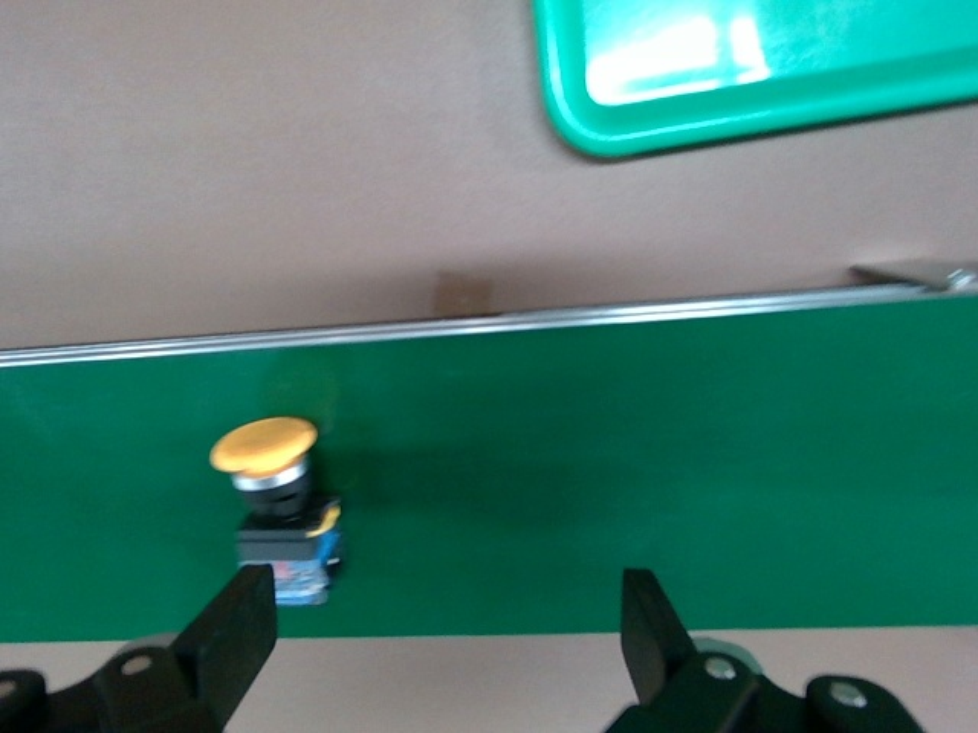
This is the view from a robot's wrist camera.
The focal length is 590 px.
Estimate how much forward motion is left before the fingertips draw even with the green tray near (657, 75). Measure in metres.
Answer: 0.121 m
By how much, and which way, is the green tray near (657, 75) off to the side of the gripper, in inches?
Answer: Right by 3.4 in
